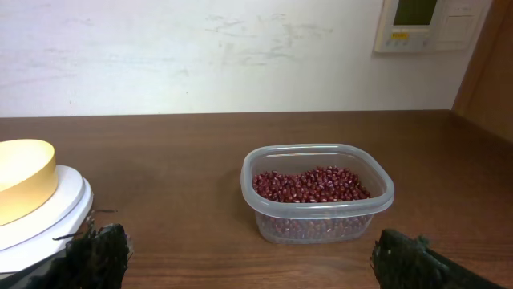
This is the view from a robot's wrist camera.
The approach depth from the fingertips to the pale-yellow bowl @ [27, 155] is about 22 centimeters.
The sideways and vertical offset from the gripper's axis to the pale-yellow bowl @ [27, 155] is 29 centimeters left and 8 centimeters down.
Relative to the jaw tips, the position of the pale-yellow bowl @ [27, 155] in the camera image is higher.
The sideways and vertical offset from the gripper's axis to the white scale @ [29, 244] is 23 centimeters left and 13 centimeters down.
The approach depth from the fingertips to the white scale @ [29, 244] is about 12 centimeters.
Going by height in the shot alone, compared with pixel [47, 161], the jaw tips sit lower.
